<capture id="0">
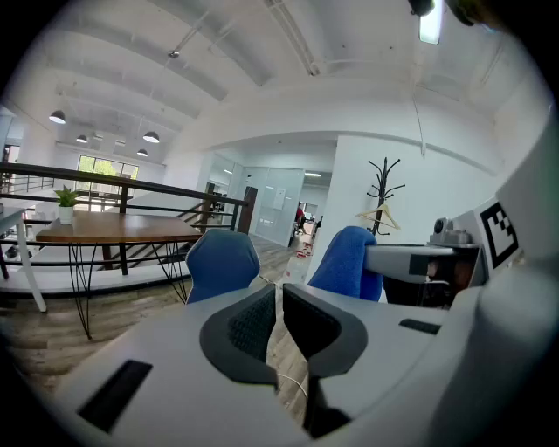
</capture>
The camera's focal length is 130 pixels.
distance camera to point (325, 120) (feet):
4.8
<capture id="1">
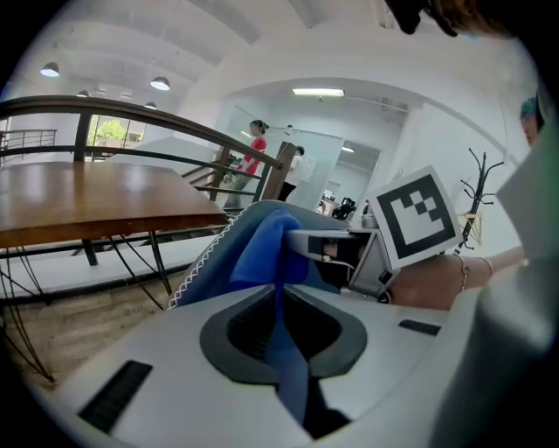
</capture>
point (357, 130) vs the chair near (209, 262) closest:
chair near (209, 262)
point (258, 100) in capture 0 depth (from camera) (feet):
6.9
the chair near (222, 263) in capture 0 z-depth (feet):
2.5
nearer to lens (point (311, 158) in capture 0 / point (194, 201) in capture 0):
point (194, 201) in capture 0
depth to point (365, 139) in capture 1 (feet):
7.8
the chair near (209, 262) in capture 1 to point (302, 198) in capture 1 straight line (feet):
11.2
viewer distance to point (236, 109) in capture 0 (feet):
7.9
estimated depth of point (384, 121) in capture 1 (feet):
6.6
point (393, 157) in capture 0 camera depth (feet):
3.6
